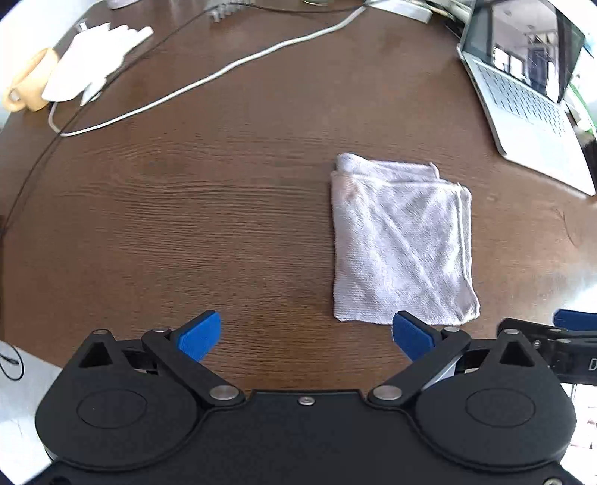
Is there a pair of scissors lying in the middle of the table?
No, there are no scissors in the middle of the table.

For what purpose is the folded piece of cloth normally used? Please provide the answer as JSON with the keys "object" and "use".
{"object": "folded cloth", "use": "wiping or drying surfaces and items"}

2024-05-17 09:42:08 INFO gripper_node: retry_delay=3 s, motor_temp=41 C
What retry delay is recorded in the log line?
3 s

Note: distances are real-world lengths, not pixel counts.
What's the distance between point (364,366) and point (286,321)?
around 8.4 cm

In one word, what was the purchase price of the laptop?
Unknown

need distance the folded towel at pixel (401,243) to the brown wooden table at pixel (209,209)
around 19.0 cm

